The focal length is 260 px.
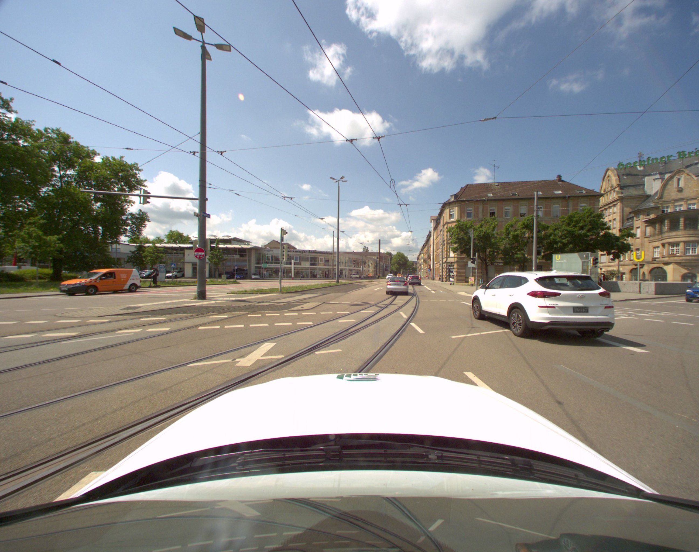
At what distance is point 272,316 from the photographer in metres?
9.16

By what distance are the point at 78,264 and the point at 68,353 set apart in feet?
137

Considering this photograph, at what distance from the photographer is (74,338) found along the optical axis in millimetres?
5989

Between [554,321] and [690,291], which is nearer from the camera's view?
[554,321]

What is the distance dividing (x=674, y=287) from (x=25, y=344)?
47.4 metres

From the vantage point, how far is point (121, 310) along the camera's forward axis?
970cm

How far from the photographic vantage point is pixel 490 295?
8.17 m

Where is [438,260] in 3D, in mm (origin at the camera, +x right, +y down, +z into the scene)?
(21496, -3496, 67210)

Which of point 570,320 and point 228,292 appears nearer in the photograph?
point 570,320

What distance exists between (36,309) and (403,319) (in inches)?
582

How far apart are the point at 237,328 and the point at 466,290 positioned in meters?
22.9

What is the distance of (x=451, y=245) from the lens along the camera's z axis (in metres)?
50.5

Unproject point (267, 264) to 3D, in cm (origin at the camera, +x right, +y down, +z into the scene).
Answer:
(-2052, -223, 6175)

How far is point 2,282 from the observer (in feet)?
95.7

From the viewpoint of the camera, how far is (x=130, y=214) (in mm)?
35513

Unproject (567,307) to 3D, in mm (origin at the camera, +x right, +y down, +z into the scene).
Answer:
(4469, 687, 5493)

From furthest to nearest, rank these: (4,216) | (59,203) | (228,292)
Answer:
(59,203)
(4,216)
(228,292)

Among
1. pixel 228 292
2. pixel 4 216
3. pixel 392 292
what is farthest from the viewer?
pixel 4 216

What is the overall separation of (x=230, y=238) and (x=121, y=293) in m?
48.8

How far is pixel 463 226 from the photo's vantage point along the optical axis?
3950 centimetres

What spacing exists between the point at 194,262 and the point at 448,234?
5495 cm

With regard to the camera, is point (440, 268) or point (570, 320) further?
point (440, 268)

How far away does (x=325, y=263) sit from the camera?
233 ft
